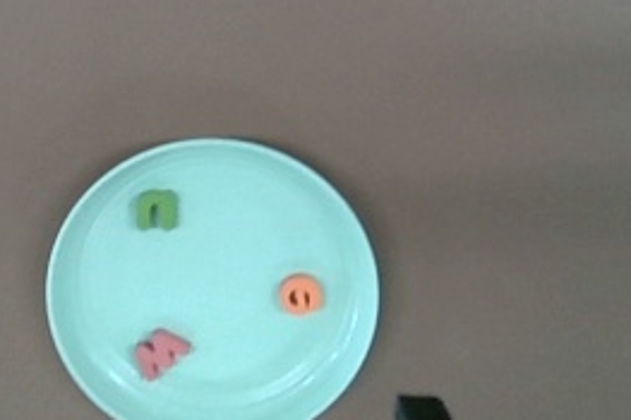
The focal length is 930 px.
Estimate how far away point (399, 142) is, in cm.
55.6
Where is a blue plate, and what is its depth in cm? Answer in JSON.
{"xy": [181, 243], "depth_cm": 57.1}
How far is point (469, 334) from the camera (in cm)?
57.8
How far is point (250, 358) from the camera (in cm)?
58.5
